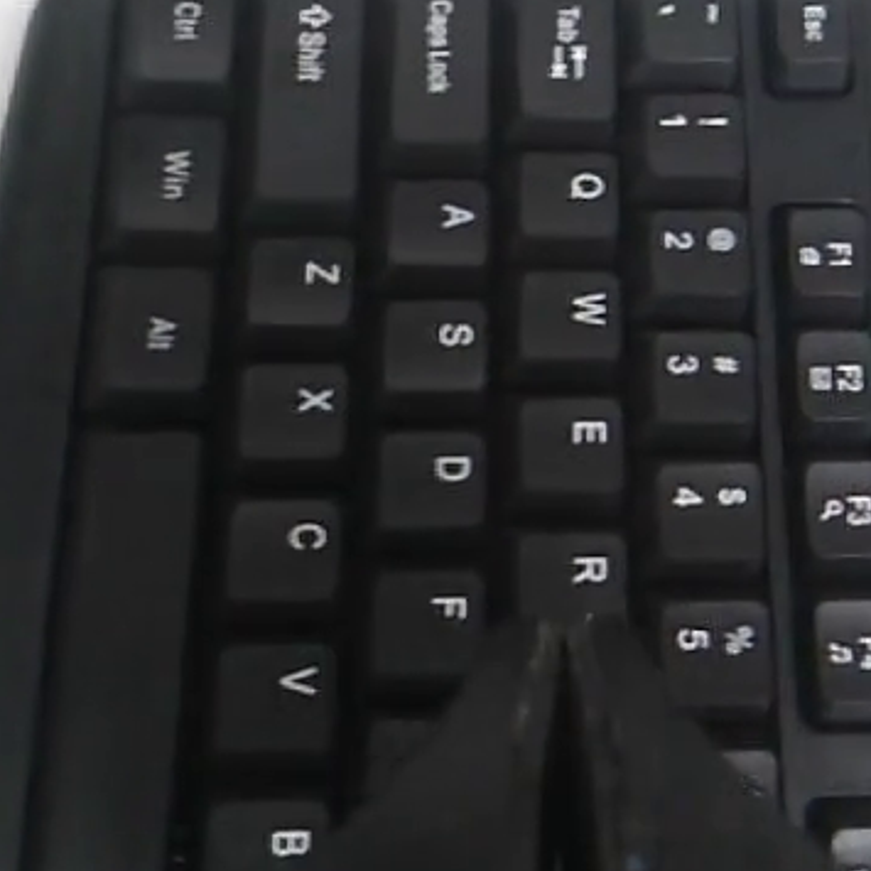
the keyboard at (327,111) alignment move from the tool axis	0.03 metres left and 0.06 metres up.
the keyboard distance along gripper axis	0.08 metres.
